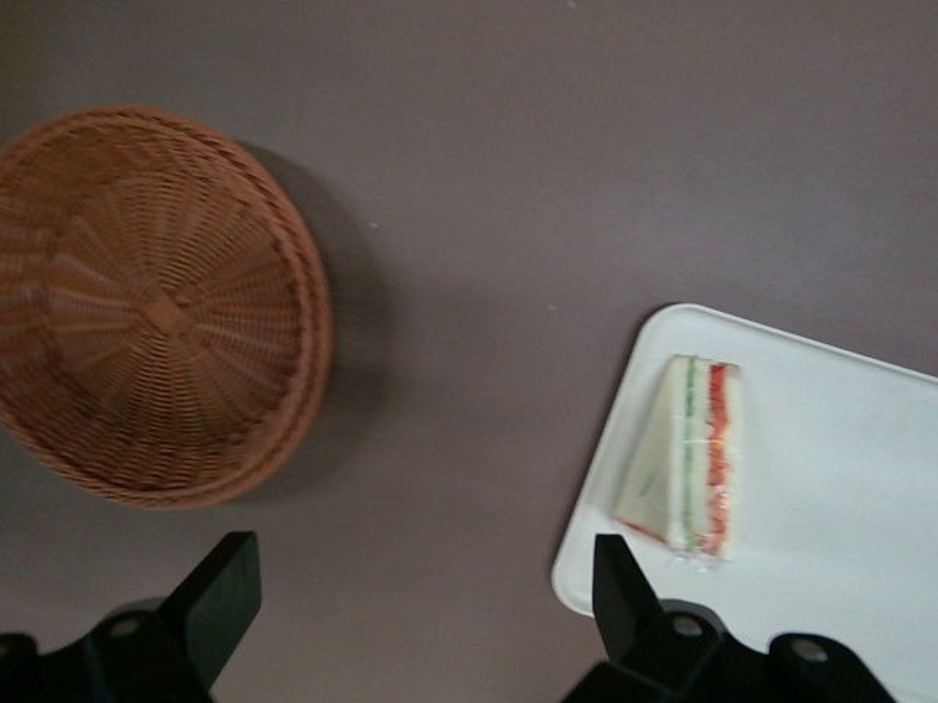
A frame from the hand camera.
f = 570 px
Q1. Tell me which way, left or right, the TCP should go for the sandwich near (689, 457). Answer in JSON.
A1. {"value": "right"}

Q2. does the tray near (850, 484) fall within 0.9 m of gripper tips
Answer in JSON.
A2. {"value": true}

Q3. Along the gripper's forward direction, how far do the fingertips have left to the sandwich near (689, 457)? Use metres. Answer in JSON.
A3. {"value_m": 0.212}

